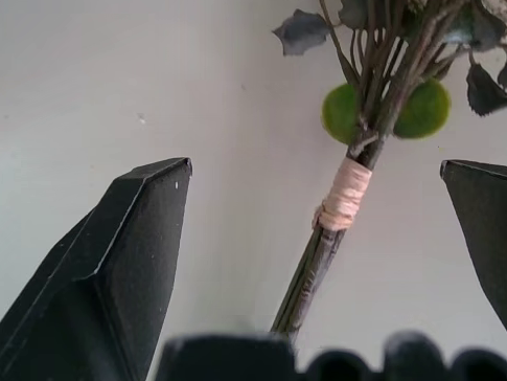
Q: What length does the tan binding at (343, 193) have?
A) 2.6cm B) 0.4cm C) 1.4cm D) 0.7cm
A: A
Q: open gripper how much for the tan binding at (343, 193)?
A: 1.2cm
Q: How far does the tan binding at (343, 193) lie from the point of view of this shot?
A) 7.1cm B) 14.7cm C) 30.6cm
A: B
